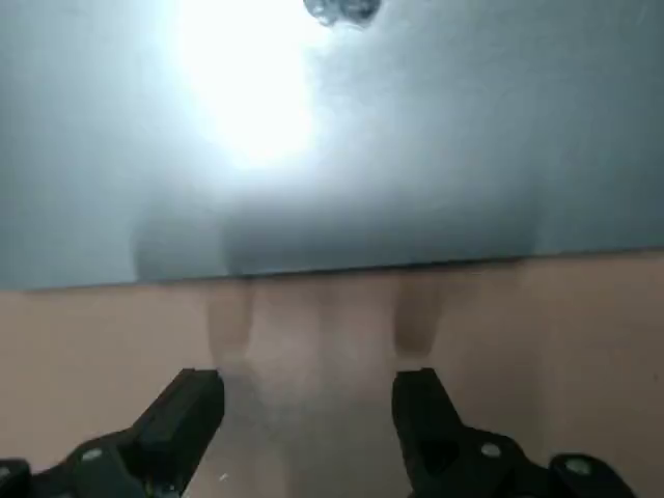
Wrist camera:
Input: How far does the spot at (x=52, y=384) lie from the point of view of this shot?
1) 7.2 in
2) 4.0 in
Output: 1)
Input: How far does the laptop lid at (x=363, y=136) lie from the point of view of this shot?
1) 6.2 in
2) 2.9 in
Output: 1)
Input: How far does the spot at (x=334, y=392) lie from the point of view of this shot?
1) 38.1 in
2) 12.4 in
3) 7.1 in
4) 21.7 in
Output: 3)
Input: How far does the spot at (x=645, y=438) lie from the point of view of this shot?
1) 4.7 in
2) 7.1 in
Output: 2)
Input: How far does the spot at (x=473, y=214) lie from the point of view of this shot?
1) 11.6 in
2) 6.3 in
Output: 2)
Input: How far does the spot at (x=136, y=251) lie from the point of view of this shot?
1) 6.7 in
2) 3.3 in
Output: 1)
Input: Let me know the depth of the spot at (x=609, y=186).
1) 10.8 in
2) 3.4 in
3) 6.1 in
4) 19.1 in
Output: 3)
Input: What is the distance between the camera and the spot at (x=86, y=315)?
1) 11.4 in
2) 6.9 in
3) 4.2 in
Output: 2)
